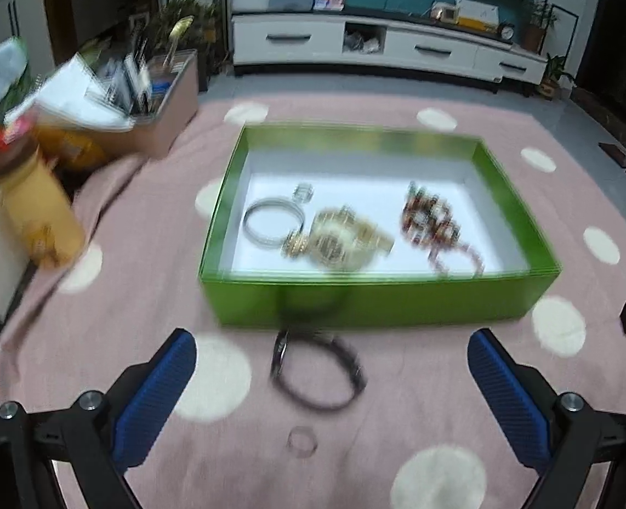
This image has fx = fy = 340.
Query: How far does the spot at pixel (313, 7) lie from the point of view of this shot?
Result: Approximately 1456 mm.
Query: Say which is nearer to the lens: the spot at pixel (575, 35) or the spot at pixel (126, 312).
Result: The spot at pixel (126, 312).
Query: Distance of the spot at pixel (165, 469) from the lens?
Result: Approximately 187 mm.
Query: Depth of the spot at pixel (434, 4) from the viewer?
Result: Approximately 1600 mm.
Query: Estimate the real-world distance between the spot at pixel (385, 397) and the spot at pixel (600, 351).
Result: Approximately 241 mm.
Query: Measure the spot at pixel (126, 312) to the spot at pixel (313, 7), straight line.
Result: Approximately 1819 mm.
